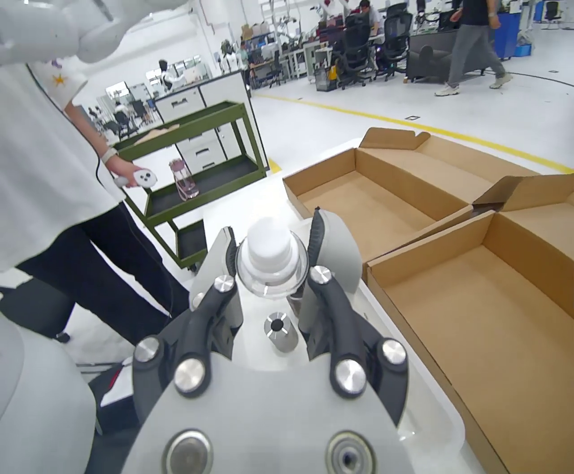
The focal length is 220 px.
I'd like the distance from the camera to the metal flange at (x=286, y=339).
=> 0.28 m
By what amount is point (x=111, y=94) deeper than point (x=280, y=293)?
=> 4.61 m
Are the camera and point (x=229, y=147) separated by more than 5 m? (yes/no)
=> no
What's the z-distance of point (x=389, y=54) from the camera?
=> 3.24 m
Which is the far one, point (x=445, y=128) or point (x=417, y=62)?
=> point (x=417, y=62)
